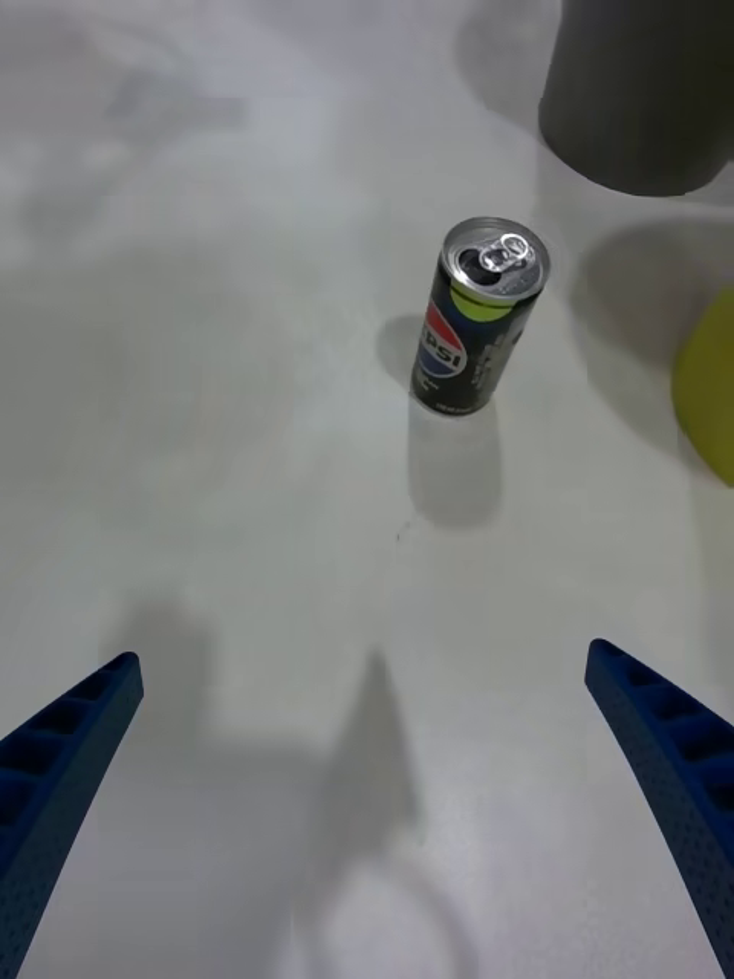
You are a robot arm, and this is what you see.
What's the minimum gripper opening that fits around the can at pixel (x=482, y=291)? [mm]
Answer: Approximately 48 millimeters.
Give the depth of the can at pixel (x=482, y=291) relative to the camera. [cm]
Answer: 26.8 centimeters.
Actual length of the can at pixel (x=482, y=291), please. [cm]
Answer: About 10.7 centimeters.
